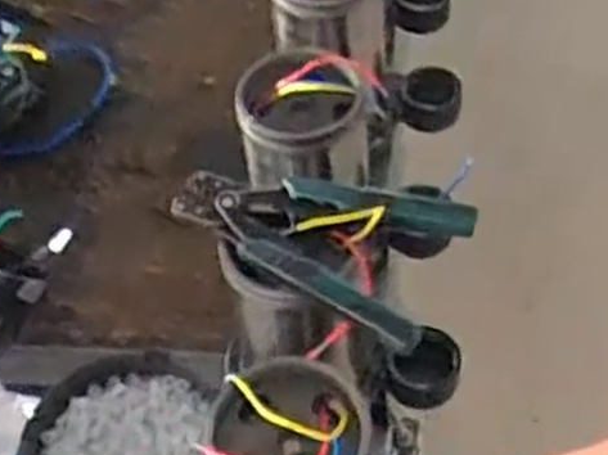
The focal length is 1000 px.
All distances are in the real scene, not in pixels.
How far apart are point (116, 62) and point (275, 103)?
32.4 centimetres

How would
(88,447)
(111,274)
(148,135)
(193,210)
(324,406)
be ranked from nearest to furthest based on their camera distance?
(324,406), (193,210), (88,447), (111,274), (148,135)

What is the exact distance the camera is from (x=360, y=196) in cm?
62.5

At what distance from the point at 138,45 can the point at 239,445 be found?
0.56 metres

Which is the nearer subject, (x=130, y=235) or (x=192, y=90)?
(x=130, y=235)

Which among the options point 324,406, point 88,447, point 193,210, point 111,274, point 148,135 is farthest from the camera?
point 148,135

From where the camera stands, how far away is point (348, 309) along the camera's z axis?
1.872 ft

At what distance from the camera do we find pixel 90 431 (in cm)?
71.9

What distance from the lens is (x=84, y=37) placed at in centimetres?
102.9

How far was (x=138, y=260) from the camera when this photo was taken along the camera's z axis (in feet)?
2.78

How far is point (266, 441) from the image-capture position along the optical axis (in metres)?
0.56

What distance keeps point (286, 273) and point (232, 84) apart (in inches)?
16.02

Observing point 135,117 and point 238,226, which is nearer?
point 238,226

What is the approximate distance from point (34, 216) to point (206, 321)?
0.18 meters

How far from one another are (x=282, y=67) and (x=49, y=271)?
0.28m

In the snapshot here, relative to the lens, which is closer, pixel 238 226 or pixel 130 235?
pixel 238 226

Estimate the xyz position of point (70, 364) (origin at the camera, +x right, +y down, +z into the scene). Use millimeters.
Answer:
(-185, 108, 792)

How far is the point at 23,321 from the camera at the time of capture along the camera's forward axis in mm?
813

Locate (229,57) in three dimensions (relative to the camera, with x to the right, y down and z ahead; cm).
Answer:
(-7.6, -17.3, 101.9)

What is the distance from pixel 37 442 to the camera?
71.1 centimetres

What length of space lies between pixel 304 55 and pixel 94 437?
31.0 centimetres

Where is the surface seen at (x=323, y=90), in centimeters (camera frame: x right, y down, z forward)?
(1.3, -9.4, 68.7)

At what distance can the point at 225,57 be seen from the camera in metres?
1.02
